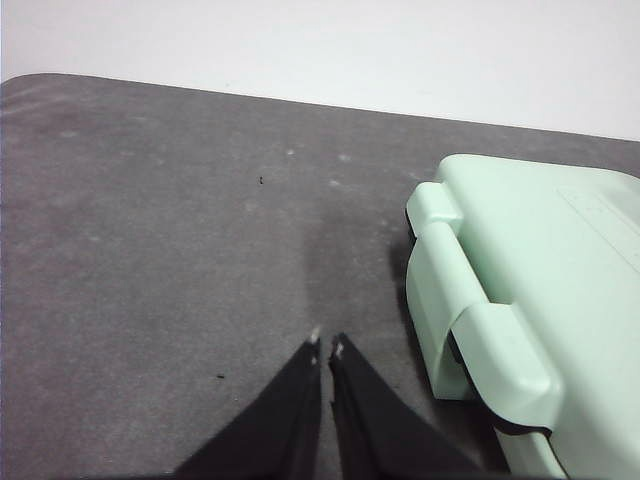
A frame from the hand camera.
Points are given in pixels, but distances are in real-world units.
spatial distance the point at x=329, y=345 to the point at x=359, y=193:
213 millimeters
lens-to-point at x=437, y=369 distance:
243 millimeters
direct distance the point at x=106, y=242–the point at x=475, y=124:
572 millimeters
the point at x=343, y=66 camera distance:
658 millimeters
